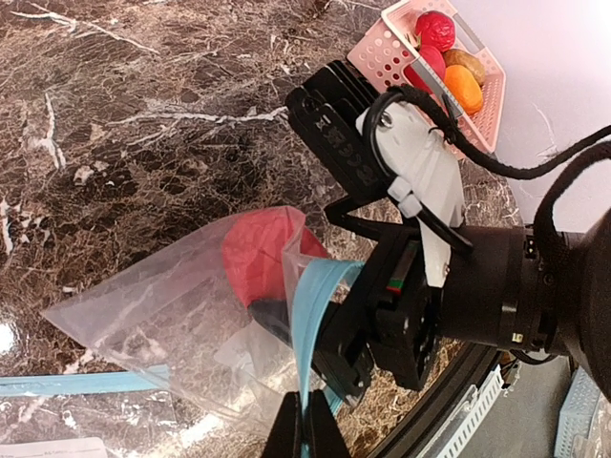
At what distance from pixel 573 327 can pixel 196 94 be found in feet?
0.977

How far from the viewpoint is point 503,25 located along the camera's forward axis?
1.487 feet

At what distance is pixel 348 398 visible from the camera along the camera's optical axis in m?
0.140

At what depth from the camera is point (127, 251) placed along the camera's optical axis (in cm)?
20.6

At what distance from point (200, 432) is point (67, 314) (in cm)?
12.5

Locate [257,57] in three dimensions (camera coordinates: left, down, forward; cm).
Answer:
(4.1, -17.6, 30.1)

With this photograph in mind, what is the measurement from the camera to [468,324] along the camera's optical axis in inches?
4.90

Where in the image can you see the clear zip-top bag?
(143, 296)

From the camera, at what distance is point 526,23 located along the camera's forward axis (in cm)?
41.8

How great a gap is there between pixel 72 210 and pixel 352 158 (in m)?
0.194

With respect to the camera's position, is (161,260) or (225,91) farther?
(225,91)

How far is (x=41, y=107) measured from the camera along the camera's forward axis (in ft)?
0.621

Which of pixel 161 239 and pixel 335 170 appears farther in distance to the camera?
pixel 161 239

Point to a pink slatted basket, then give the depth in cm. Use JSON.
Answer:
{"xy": [383, 52], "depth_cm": 33.3}

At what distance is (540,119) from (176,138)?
0.630 meters

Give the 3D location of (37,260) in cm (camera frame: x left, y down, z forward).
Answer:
(17.5, 2.0, 17.2)

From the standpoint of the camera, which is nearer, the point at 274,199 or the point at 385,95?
the point at 385,95

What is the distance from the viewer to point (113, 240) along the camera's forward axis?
0.666ft

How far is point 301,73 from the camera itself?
0.324 m
